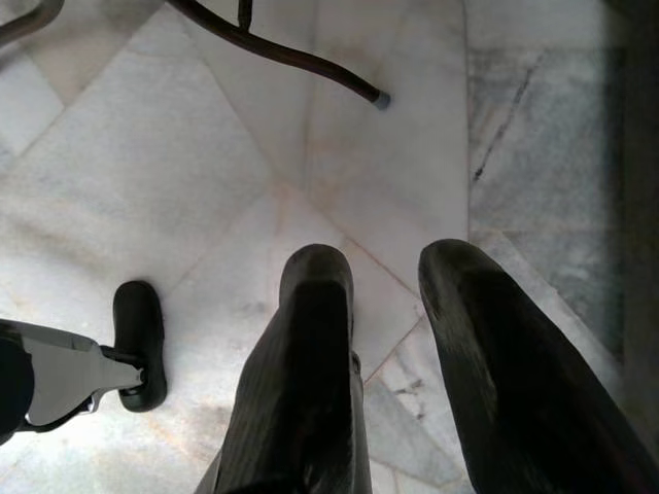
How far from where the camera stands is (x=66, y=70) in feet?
2.154

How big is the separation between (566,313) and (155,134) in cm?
70.6

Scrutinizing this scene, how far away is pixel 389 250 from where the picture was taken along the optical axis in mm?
646

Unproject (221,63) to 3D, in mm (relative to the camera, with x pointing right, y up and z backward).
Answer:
(-170, 287, -651)

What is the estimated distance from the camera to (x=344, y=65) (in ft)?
2.143

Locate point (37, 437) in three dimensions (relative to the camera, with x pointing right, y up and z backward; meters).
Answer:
(-0.450, -0.297, -0.638)

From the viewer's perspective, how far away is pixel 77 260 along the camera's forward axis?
2.123ft

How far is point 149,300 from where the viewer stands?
624 millimetres

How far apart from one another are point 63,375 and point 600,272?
0.732 meters

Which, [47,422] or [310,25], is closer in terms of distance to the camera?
[47,422]

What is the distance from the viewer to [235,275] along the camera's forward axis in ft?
2.112

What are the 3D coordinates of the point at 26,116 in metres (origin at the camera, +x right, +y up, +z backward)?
(-0.483, 0.205, -0.656)

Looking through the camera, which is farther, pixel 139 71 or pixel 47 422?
pixel 139 71

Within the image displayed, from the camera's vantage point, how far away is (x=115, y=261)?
646 millimetres

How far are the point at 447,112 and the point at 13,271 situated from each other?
72.6 cm

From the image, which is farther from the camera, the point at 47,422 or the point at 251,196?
the point at 251,196

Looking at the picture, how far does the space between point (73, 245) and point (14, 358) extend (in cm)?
35.9

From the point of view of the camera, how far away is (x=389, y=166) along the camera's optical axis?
2.130 feet

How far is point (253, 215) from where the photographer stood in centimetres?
64.7

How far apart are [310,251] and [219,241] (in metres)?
0.571

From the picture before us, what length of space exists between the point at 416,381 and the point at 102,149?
2.005 ft
